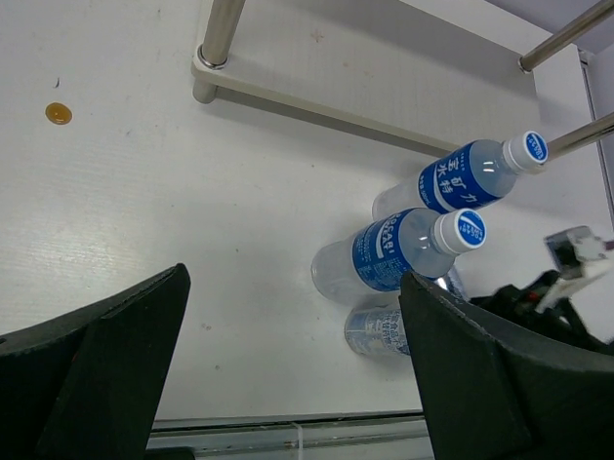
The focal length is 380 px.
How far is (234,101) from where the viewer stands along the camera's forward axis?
1.473 ft

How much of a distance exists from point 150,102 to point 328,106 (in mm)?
192

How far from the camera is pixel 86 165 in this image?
1.212 ft

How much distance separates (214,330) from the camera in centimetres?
37.9

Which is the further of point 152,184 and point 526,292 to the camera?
point 152,184

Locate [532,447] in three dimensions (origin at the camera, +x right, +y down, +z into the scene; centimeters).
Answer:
(4.0, 3.8, 6.6)

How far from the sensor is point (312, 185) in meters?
0.464

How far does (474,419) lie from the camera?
0.273 ft

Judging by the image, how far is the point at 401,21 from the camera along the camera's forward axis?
19.65 inches

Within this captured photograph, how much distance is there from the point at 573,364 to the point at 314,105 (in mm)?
390

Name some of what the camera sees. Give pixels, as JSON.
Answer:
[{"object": "water bottles", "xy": [397, 249]}]

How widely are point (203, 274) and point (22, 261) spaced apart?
155mm

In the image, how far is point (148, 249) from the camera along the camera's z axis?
0.373 m

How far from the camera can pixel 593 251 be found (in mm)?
323

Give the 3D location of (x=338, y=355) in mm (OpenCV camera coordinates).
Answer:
(35, 140, 424)

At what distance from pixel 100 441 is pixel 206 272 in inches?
12.05

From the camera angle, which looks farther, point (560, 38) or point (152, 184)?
point (560, 38)

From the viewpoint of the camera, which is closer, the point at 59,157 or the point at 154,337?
the point at 154,337
